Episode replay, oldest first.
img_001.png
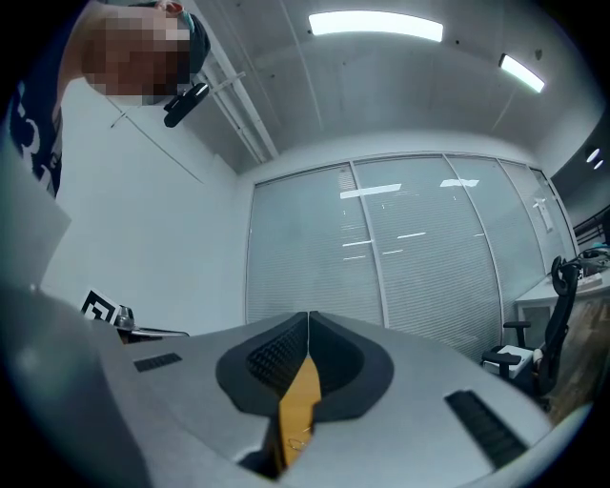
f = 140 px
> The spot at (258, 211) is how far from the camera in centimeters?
137.3 cm
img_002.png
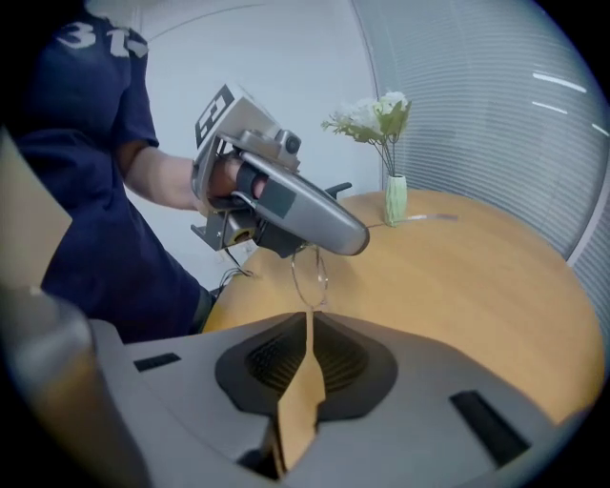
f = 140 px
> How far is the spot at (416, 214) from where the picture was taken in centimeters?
36.6 cm
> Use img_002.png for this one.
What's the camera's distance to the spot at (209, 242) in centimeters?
13.9 cm
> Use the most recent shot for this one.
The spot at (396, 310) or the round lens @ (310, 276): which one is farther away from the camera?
The round lens @ (310, 276)
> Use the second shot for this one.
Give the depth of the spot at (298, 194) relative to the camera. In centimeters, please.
8.3 cm
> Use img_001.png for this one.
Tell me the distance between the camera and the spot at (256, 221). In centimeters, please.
133.8 cm
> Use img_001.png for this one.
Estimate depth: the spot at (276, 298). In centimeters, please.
105.9 cm
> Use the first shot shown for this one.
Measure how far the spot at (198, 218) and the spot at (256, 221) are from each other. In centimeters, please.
52.1 cm
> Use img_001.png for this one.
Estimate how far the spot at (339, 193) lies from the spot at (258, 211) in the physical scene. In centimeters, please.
80.3 cm
